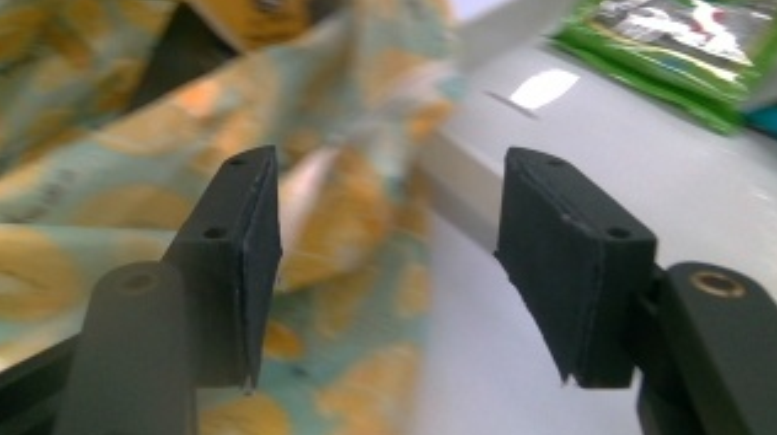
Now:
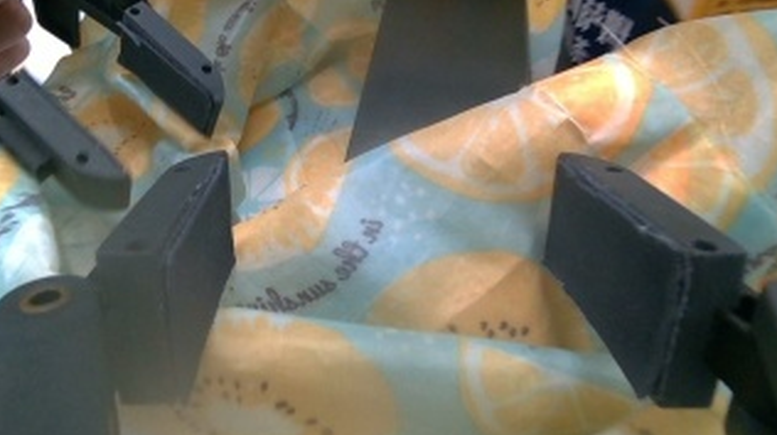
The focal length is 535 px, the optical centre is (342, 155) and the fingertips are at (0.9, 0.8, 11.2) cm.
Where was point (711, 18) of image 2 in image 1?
[252, 55]
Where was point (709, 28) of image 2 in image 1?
[251, 58]
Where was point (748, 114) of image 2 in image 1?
[266, 99]
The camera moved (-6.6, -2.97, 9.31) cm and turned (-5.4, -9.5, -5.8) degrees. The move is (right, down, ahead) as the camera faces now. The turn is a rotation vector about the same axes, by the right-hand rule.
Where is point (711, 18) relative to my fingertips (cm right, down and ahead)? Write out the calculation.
In image 1: (252, 55)
Lens distortion: small
Without the rotation = (252, 55) rotated by (5.4, 9.5, 5.8) degrees = (354, -1)
Disparity in x = 354 - 711 = -357 px
Pixels from centre = 354 - 342 = 12 px
Depth = (focal length * move right - pixels from centre * move ahead) / disparity = (535 * (-6.6) - 12 * 9.31) / (-357) = (-3531 - 111.72) / (-357) = -3642.72 / (-357) = 10.2 cm
Right of the camera = (x - centre x) * depth / focal length = (711 - 342) * 10.2 / 535 = 7.0 cm
Down from the camera = (y - centre y) * depth / focal length = (18 - 155) * 10.2 / 535 = -2.6 cm
Offset = (right, down, depth) - fingertips = (7.0, -2.6, 10.2) - (0.9, 0.8, 11.2) = (6.1, -3.4, -1.0) cm
Would closing now pinch that exact spot? no
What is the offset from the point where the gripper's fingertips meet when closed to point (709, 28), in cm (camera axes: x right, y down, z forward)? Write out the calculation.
In image 1: (251, 58)
Lens distortion: small
Without the rotation = (251, 58) rotated by (5.4, 9.5, 5.8) degrees = (352, 2)
Disparity in x = 352 - 709 = -357 px
Pixels from centre = 352 - 342 = 10 px
Depth = (focal length * move right - pixels from centre * move ahead) / disparity = (535 * (-6.6) - 10 * 9.31) / (-357) = (-3531 - 93.1) / (-357) = -3624.1 / (-357) = 10.2 cm
Right of the camera = (x - centre x) * depth / focal length = (709 - 342) * 10.2 / 535 = 7.0 cm
Down from the camera = (y - centre y) * depth / focal length = (28 - 155) * 10.2 / 535 = -2.4 cm
Offset = (right, down, depth) - fingertips = (7.0, -2.4, 10.2) - (0.9, 0.8, 11.2) = (6.1, -3.2, -1.0) cm
Would closing now pinch that exact spot? no
